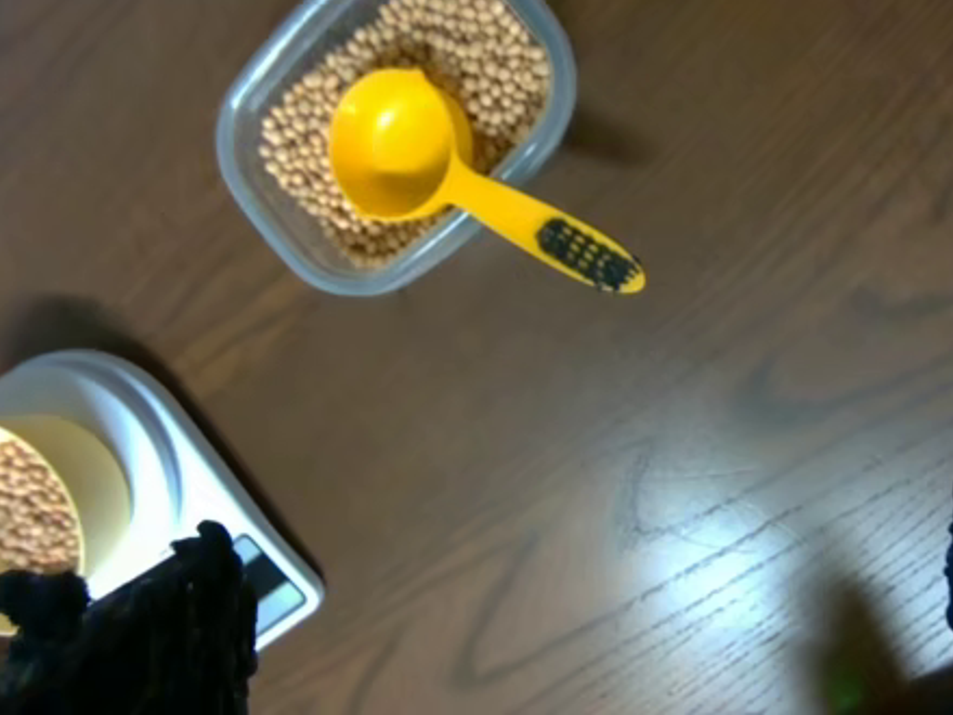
Estimate the distance from the fingertips to the bright yellow scoop. Report lengths in cm.
=> 26.8 cm.
How far does the white scale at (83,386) sit to either side of the jaws (cm)?
=> Left by 27.9 cm.
